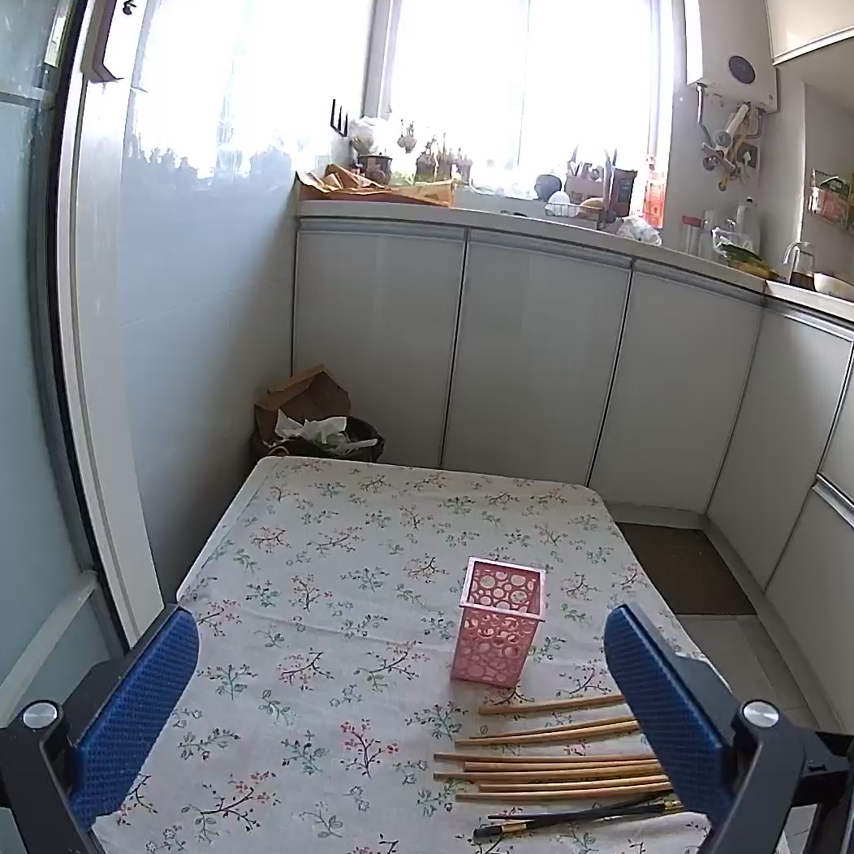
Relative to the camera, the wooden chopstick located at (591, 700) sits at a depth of 43.7 centimetres.
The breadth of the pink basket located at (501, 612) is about 6.9 centimetres.
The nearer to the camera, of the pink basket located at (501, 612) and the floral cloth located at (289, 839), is the floral cloth.
